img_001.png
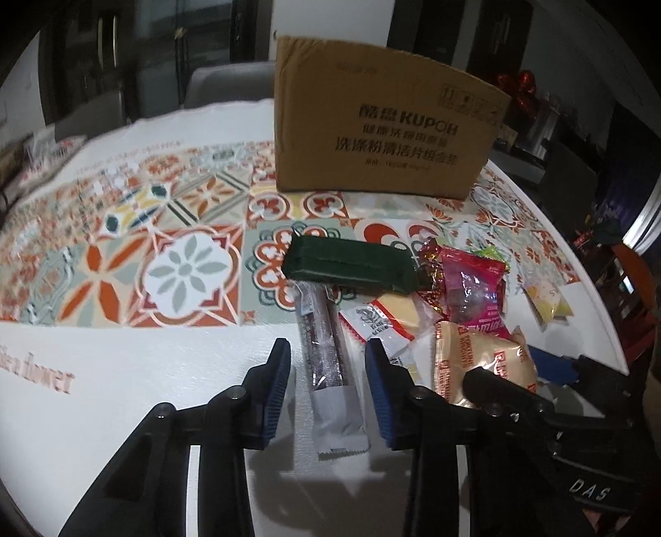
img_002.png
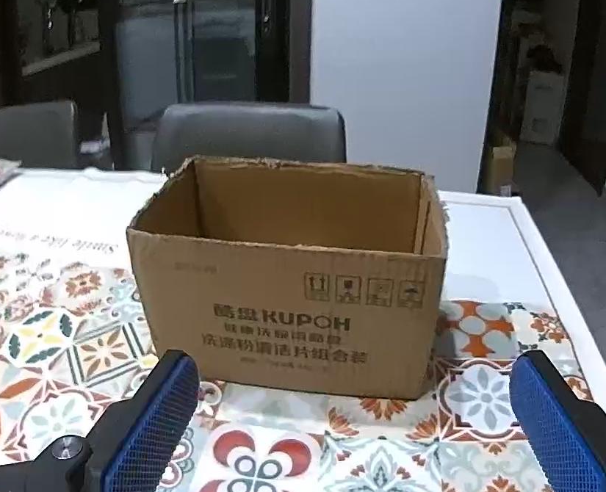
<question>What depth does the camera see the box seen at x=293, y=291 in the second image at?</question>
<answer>I'd estimate 12.4 inches.</answer>
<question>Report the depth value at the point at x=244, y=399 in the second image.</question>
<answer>Somewhere near 14.7 inches.</answer>
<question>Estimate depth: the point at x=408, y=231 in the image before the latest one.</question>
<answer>It's 8.8 inches away.</answer>
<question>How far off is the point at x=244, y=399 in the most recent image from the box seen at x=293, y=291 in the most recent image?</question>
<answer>I get 4.9 inches.</answer>
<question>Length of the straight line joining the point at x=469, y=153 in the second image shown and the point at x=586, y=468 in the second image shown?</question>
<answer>About 59.6 inches, straight-line.</answer>
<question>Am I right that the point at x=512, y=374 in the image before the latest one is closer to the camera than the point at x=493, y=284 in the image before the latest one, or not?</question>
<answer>yes</answer>
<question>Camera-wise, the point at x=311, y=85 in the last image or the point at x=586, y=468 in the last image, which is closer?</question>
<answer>The point at x=586, y=468 in the last image, it seems.</answer>
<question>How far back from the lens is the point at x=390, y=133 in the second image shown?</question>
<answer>57.6 inches from the camera.</answer>
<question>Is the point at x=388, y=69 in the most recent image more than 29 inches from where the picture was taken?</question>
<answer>yes</answer>
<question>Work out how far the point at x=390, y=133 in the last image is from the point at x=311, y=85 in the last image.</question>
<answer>Somewhere around 12.2 inches.</answer>
